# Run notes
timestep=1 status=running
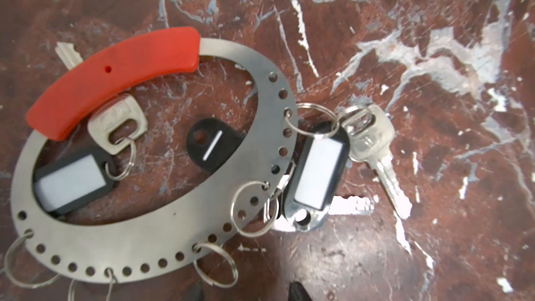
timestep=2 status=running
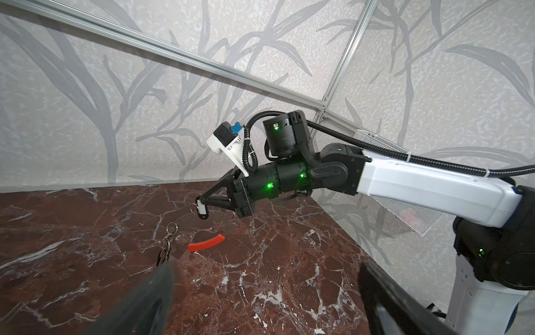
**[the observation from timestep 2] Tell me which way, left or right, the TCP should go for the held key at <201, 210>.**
left

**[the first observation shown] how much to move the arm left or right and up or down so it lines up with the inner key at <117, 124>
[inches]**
2.3 inches to the left, then 2.3 inches up

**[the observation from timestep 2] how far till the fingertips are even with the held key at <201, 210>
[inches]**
9.1 inches

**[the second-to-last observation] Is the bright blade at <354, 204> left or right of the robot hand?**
right

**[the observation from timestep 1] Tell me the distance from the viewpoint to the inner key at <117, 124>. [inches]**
4.1 inches

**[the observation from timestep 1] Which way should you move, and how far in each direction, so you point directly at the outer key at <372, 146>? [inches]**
2.4 inches to the right, then 1.9 inches up

